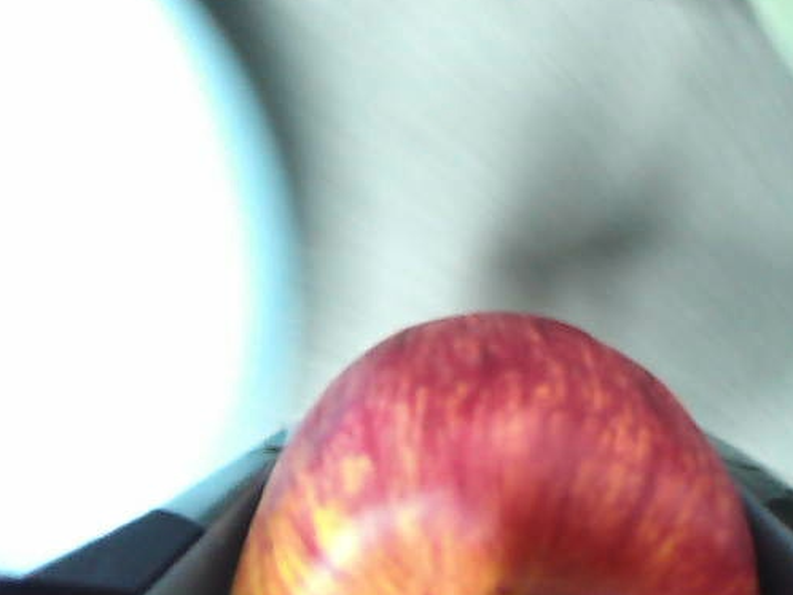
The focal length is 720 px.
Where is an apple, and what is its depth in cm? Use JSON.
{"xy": [496, 470], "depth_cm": 6.8}
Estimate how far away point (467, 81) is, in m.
0.174
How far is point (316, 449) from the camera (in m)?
0.073
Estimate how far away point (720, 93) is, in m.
0.166
